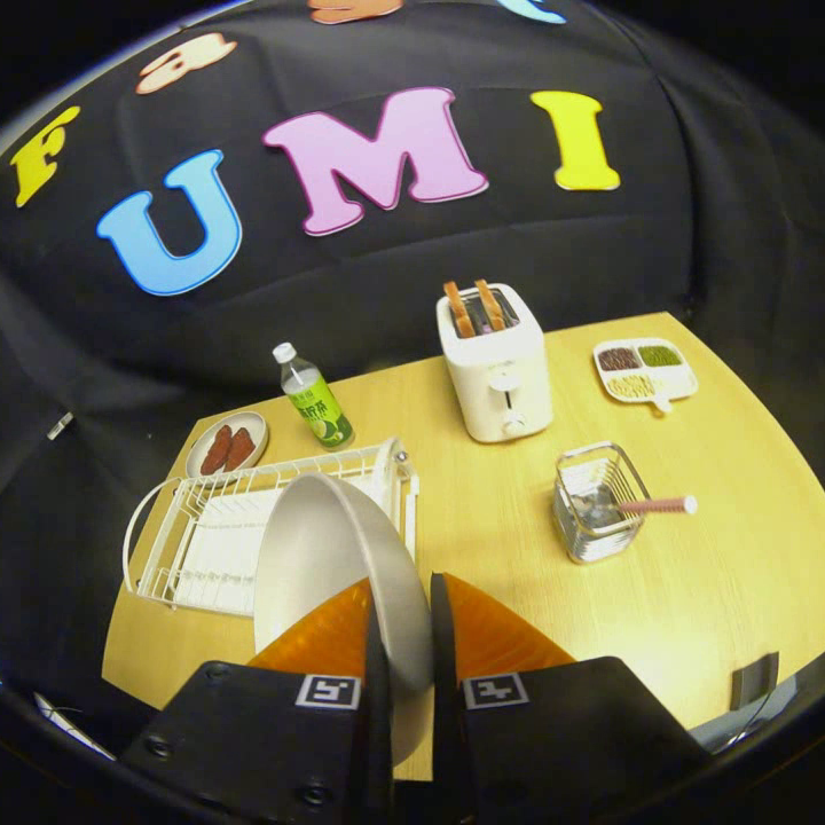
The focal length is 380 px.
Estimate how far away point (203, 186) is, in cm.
46.8
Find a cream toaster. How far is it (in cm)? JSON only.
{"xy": [494, 356], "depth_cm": 41.1}
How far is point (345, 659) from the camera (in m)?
0.082
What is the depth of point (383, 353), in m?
0.787
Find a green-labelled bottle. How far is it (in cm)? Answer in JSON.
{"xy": [306, 387], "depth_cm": 50.9}
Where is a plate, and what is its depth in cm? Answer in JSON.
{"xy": [250, 422], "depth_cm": 70.4}
